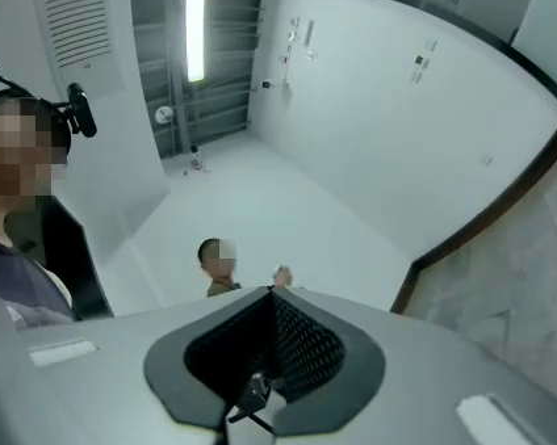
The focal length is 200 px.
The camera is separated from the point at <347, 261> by 2.1 m.
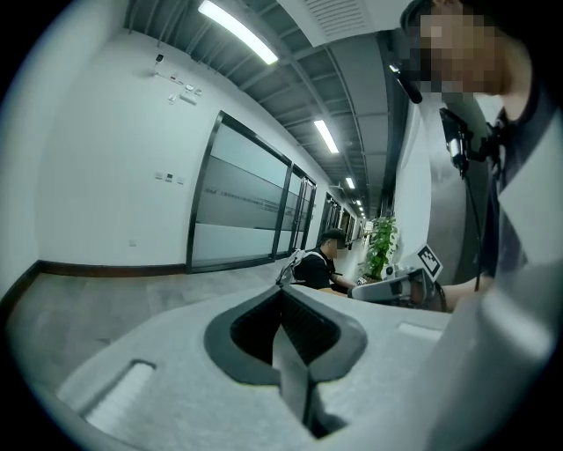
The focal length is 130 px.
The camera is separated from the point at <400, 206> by 2.3 m.
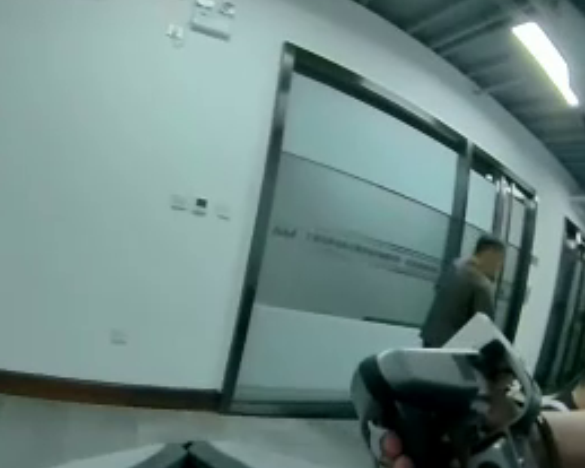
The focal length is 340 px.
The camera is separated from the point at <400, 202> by 3.0 m.
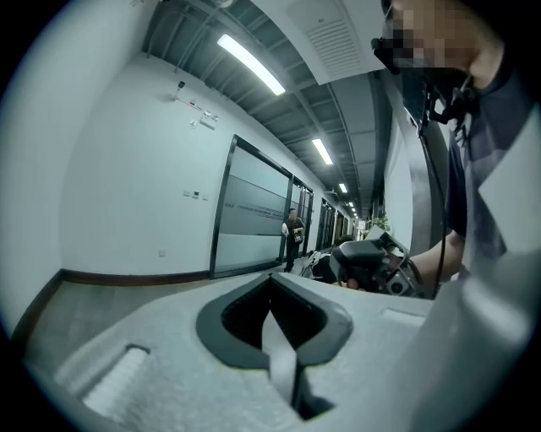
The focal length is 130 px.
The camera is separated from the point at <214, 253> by 2.0 m.
